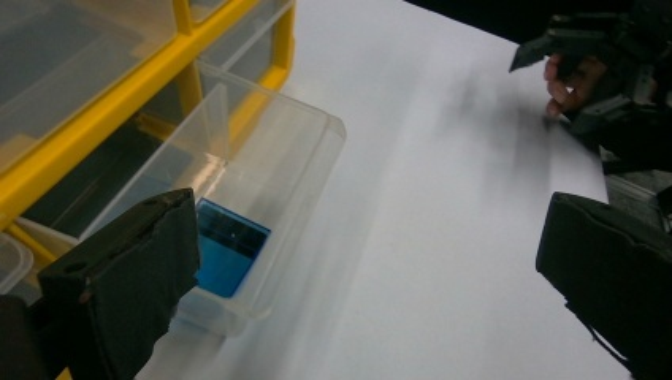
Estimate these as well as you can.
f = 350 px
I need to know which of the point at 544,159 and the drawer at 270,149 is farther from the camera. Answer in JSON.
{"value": "point at 544,159"}
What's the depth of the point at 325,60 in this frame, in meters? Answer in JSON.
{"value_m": 0.391}
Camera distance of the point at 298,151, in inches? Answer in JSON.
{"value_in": 9.0}
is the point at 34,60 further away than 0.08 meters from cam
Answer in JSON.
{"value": true}
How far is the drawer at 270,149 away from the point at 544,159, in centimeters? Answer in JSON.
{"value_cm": 30.1}
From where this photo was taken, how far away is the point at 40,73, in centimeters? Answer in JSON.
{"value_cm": 12.2}
